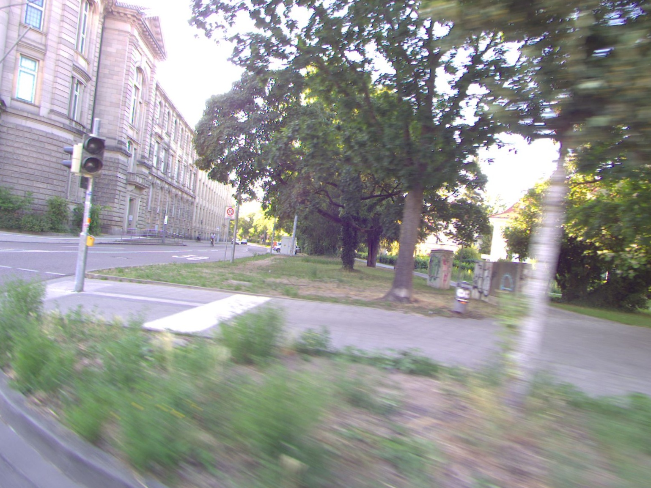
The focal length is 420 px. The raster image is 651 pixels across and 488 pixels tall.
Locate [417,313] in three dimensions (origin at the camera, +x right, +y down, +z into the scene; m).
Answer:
(2.25, 1.63, 10.05)

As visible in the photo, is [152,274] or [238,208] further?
[238,208]

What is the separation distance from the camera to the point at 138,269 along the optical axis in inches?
547

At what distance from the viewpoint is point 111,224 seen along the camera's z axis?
34189 mm

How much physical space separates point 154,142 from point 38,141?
19.5 metres

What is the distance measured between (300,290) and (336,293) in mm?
1095

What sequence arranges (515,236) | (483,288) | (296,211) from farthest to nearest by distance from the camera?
1. (515,236)
2. (296,211)
3. (483,288)

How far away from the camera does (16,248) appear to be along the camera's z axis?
17249mm

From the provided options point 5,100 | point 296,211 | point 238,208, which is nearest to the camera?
point 296,211

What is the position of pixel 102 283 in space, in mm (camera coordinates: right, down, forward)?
(-5477, 957, 10463)

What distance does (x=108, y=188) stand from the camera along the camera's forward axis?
34.2 metres

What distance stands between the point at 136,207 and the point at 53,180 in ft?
36.8

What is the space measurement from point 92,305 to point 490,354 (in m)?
6.95

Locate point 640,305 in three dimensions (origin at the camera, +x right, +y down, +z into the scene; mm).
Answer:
(14822, 2767, 18956)

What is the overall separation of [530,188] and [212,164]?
53.6 ft

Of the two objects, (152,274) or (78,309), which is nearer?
(78,309)

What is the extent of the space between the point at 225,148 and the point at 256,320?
39.4 ft

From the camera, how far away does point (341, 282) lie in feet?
50.4

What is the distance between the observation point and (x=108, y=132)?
34.3 meters

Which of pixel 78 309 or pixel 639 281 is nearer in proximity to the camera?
pixel 78 309

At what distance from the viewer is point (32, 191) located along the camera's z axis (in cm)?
2691

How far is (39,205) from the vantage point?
27.3m

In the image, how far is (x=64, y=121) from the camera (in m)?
28.4
